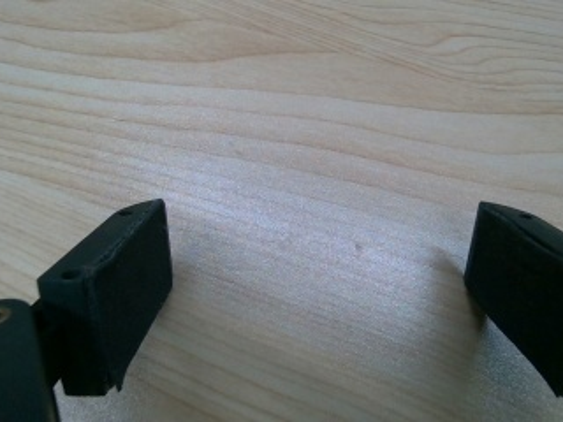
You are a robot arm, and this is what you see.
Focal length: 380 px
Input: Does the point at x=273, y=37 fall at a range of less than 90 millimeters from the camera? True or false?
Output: False
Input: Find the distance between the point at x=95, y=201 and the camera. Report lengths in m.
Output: 0.113
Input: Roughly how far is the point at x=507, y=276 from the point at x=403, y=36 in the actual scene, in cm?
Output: 10.6
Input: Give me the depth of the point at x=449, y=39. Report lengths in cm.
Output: 14.3
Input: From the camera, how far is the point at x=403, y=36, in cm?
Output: 14.5
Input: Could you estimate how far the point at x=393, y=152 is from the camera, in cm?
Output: 12.0
